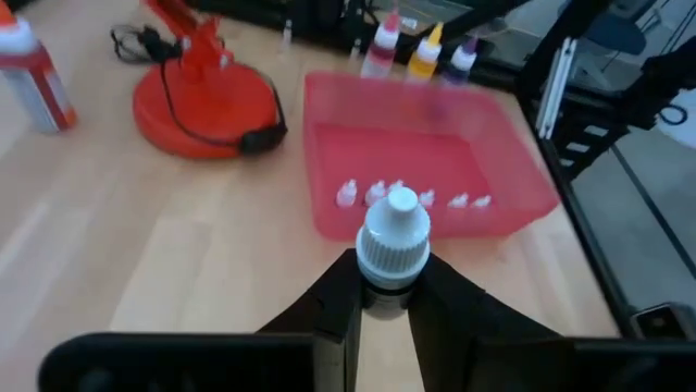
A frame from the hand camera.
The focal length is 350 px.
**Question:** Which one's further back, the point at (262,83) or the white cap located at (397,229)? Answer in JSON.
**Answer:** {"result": "point at (262,83)"}

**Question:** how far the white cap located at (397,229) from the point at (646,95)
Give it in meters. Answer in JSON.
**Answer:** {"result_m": 0.784}

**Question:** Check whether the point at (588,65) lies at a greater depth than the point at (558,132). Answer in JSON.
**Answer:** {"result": true}

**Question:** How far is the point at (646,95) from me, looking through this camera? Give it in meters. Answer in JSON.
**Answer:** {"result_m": 0.628}

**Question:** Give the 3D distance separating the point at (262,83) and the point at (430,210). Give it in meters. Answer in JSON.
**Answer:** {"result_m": 0.246}

